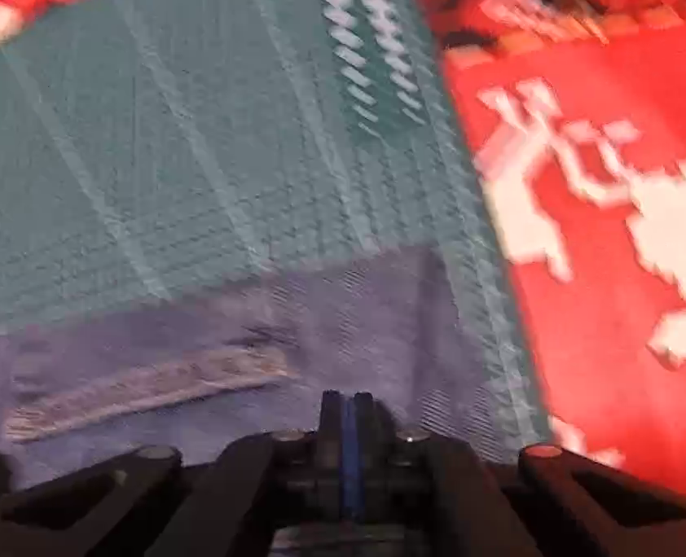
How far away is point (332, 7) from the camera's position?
27.2cm

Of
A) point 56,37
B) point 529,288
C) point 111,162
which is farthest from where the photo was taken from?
point 56,37

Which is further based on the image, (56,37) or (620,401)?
(56,37)

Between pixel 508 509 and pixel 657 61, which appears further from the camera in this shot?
pixel 657 61

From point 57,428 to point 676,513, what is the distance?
0.199m

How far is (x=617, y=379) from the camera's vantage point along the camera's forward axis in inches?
7.28

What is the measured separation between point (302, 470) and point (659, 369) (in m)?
0.142

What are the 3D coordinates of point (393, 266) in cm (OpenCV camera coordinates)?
(1.6, -0.4, 19.6)

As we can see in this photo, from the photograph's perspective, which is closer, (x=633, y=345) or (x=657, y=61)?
(x=633, y=345)

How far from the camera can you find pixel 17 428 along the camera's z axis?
0.204 metres

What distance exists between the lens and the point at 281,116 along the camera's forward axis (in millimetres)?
255

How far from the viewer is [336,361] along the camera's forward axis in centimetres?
18.1

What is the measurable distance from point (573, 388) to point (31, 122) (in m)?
0.306

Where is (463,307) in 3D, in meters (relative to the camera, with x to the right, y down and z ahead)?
(0.042, 0.010, 0.206)

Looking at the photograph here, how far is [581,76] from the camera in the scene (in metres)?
0.225

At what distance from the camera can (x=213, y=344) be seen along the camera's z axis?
0.192m

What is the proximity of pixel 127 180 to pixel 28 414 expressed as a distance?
0.118m

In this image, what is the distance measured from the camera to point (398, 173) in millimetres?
231

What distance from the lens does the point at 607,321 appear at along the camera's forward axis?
0.631ft

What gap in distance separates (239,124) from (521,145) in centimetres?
12.2

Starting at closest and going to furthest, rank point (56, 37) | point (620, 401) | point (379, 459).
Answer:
1. point (379, 459)
2. point (620, 401)
3. point (56, 37)

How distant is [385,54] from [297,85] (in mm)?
41

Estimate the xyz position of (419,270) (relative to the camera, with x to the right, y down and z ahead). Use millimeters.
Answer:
(25, -2, 196)
